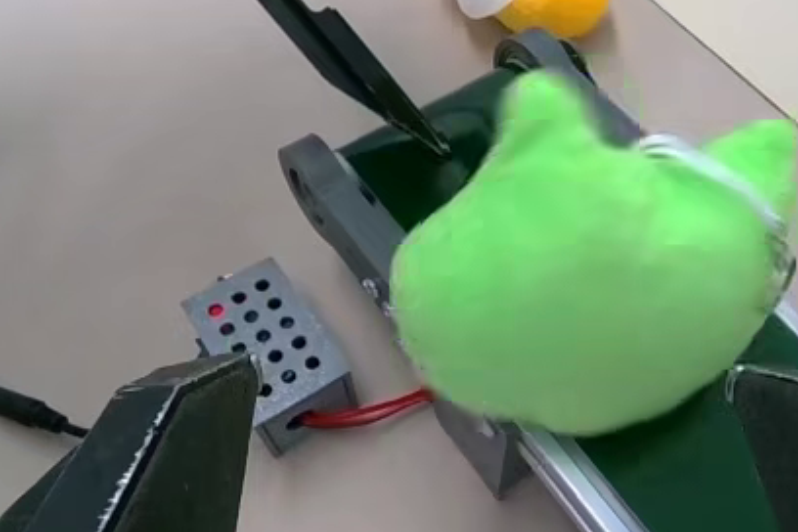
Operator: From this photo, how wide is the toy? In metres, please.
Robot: The real width of the toy is roughly 0.093 m.
